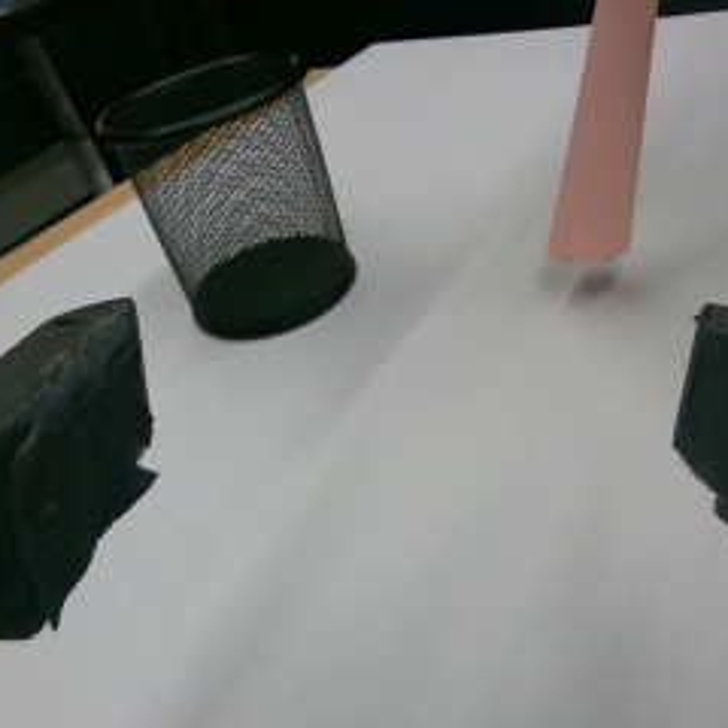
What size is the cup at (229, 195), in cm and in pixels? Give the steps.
Real size ≈ 12.8 cm
Endpoints: (191, 69), (272, 333)
Apparent size = √((272 - 191)² + (333 - 69)²) = 276 px
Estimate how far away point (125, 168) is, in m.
0.264
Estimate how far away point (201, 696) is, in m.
0.171
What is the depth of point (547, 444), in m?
0.211
